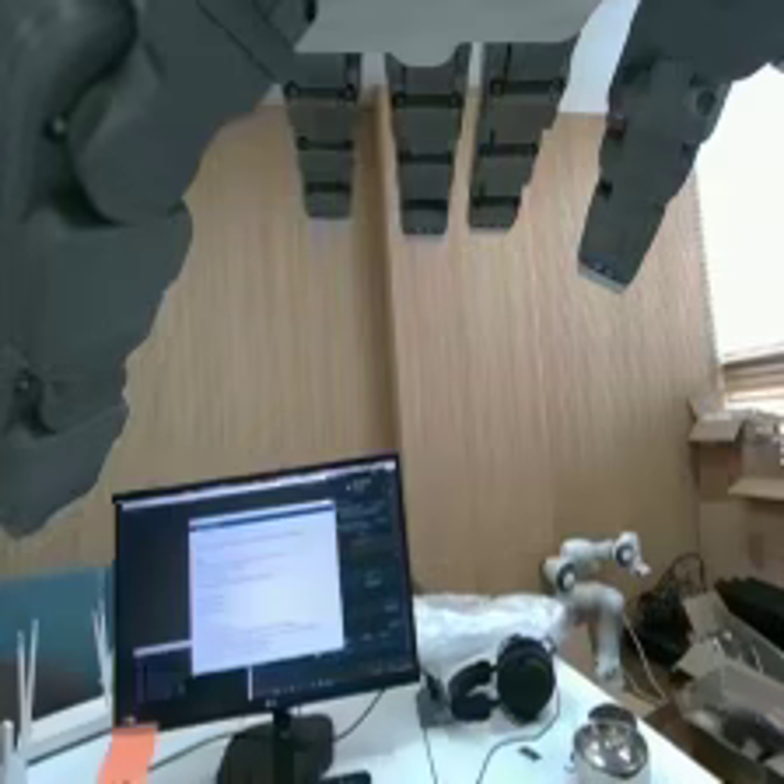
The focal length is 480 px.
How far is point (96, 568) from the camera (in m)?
2.092
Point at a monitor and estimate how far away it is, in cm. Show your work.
Location: (271, 586)
Endpoints: (118, 616), (409, 572)
Span in pixels = √((409 − 118)² + (616 − 572)²) = 294 px
Physical span ≈ 53.2 cm
Distance from the camera = focal length × physical span / span in pixels = 480 × 53.2 / 294 = 86.9 cm
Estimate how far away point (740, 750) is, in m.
1.707
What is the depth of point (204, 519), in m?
0.902
